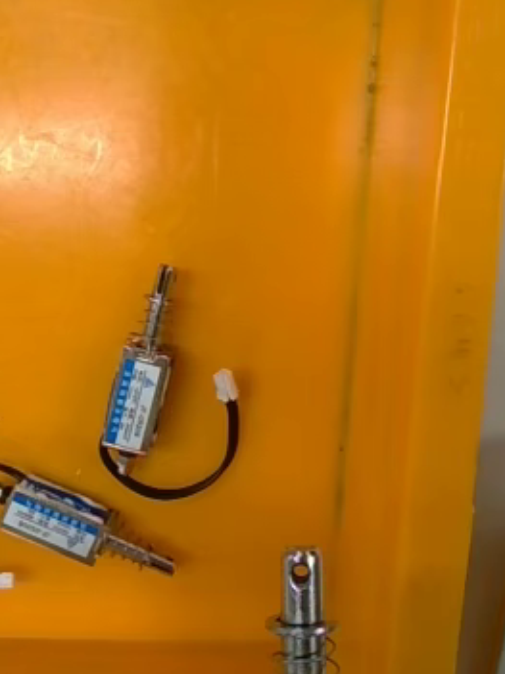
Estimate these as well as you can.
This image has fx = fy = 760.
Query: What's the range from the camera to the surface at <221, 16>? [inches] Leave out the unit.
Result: 8.4
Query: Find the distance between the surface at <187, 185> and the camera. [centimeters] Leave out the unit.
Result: 22.0
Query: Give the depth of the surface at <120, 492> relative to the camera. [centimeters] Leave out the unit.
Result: 23.1
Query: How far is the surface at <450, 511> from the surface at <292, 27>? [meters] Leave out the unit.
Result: 0.139
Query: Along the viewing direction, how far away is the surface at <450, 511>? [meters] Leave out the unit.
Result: 0.165
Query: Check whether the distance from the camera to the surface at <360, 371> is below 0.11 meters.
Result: No
